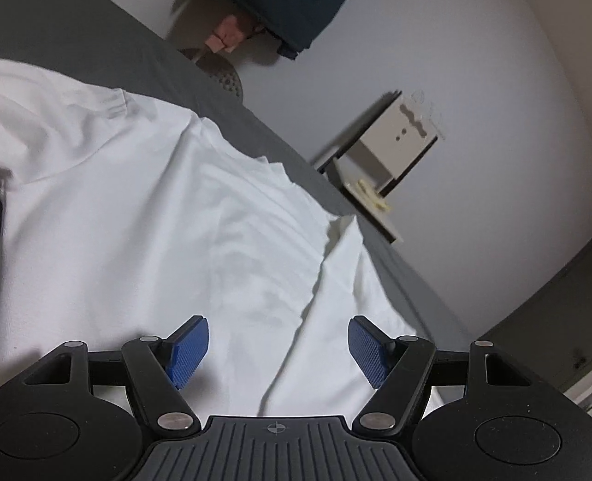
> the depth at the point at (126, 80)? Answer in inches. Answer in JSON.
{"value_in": 12.5}
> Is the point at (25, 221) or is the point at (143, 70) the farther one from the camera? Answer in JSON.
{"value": "point at (143, 70)"}
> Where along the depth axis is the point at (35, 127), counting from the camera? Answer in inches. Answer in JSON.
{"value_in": 6.4}
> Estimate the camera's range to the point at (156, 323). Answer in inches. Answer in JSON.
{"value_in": 6.3}
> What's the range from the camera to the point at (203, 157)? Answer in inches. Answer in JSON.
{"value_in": 12.9}
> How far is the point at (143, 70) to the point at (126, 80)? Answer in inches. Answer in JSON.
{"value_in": 2.8}
